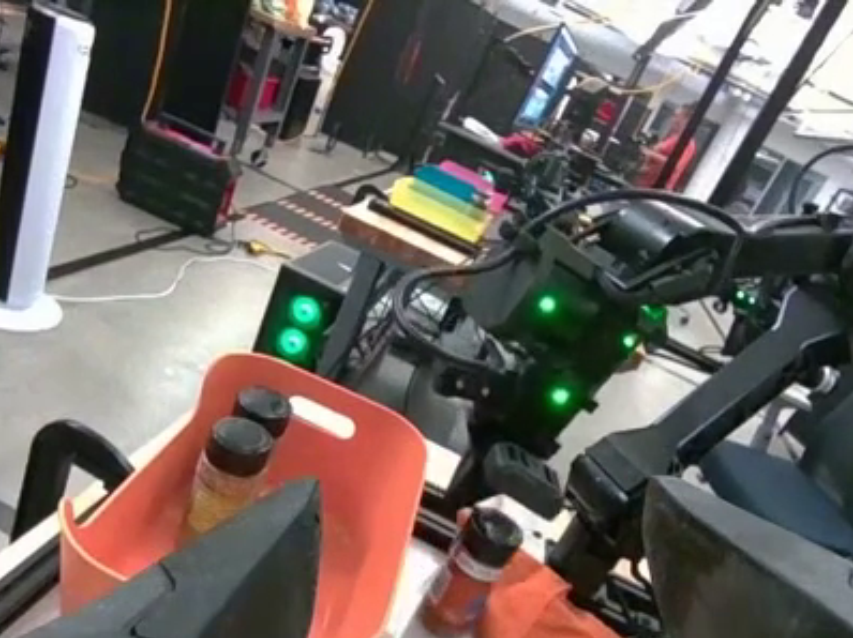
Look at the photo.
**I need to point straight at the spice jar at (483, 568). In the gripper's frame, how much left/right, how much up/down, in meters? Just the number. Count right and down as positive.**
0.032, 0.257

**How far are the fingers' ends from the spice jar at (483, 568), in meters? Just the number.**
0.446

